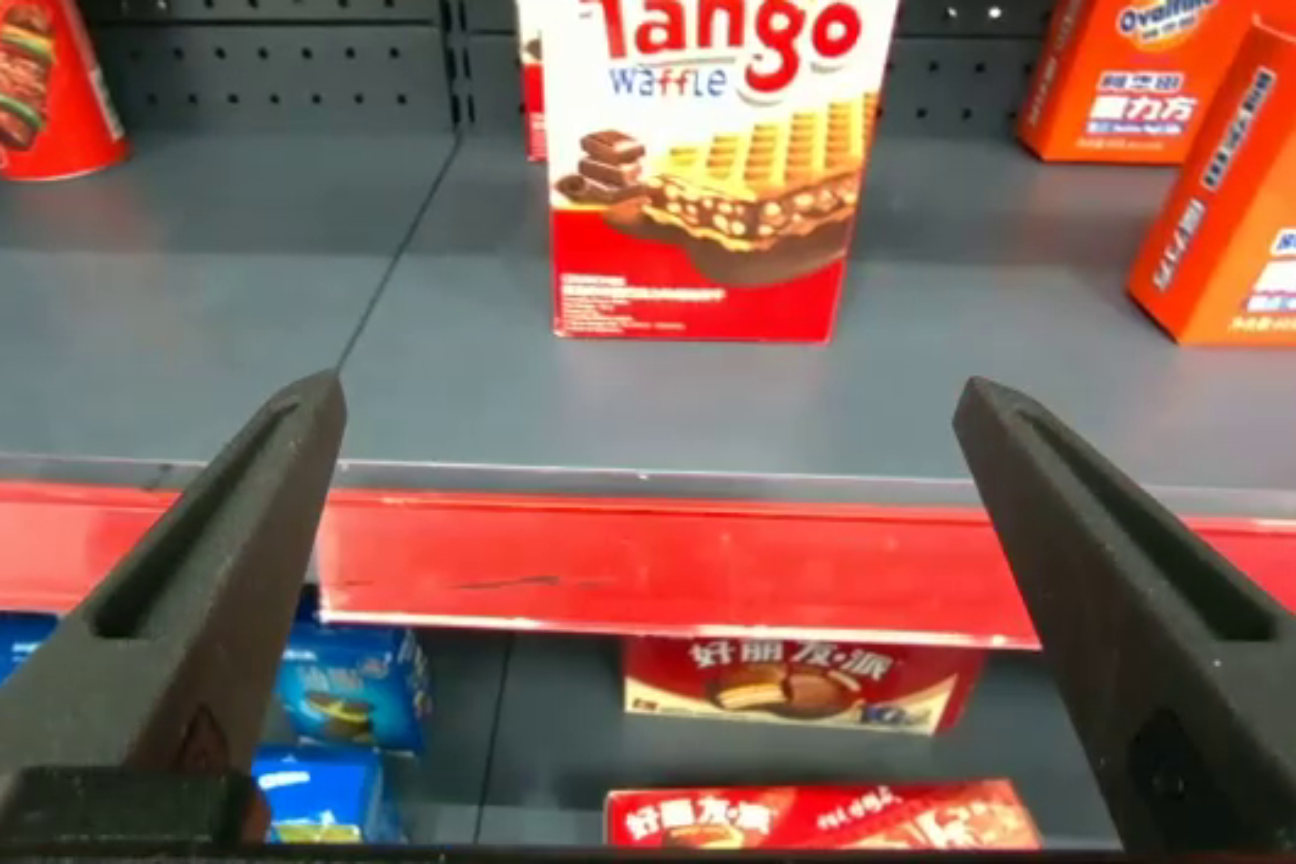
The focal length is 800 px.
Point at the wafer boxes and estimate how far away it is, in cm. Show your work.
Pixel: (706, 154)
Edge pixels: (547, 164), (865, 164)
Span in pixels = 865 − 547 = 318 px
Real span ≈ 9.5 cm
Depth = focal length × real span / span in pixels = 800 × 9.5 / 318 = 23.9 cm
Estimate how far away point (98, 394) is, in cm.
26.3
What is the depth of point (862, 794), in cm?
48.1
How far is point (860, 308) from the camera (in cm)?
30.0
